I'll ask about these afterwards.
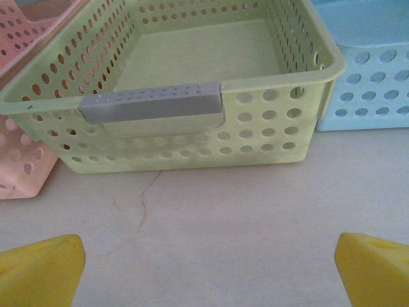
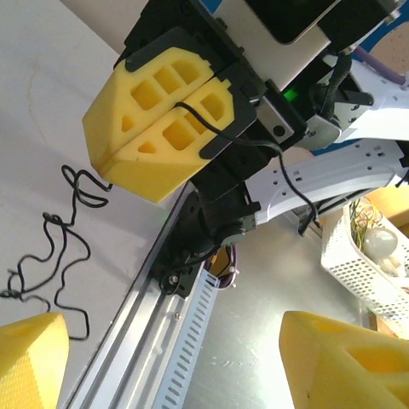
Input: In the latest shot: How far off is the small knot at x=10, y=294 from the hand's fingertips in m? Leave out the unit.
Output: 0.327
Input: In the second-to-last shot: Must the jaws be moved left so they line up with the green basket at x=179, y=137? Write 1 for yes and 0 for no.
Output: 1
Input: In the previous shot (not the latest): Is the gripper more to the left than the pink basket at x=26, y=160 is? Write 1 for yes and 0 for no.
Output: 0
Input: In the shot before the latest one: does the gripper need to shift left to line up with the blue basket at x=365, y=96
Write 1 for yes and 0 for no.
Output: 0
